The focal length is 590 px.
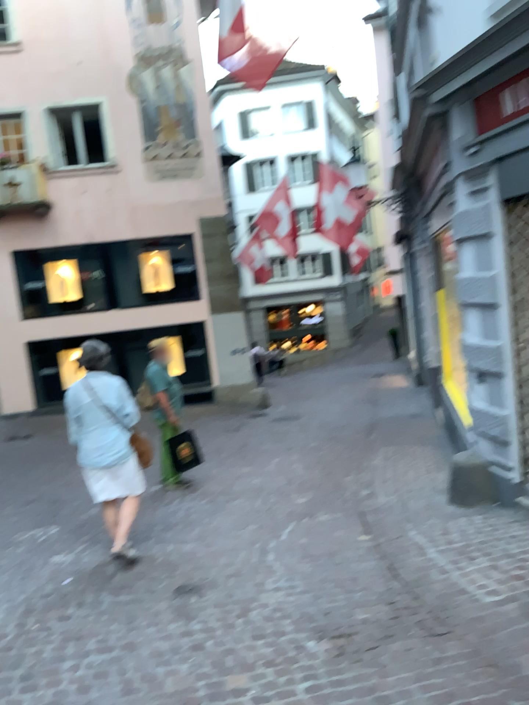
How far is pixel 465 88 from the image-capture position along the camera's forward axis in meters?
4.09

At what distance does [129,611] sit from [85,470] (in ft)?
3.87

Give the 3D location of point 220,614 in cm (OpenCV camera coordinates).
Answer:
(-24, 149, 324)

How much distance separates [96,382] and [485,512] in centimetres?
295

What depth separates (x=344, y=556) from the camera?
12.6 feet

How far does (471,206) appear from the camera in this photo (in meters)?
4.53

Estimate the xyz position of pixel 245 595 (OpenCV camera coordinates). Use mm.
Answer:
(-105, 1466, 3443)

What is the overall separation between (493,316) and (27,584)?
4.00m

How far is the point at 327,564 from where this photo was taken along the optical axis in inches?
147

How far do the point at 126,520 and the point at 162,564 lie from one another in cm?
43

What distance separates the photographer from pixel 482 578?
341cm

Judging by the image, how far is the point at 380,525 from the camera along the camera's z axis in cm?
423

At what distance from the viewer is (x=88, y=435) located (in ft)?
13.8

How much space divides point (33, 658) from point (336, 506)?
2.40 meters

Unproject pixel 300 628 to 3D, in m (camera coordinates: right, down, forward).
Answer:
(0.19, 1.46, 3.03)

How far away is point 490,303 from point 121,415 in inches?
117

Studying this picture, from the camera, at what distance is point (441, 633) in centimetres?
282

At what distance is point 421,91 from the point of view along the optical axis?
451 centimetres
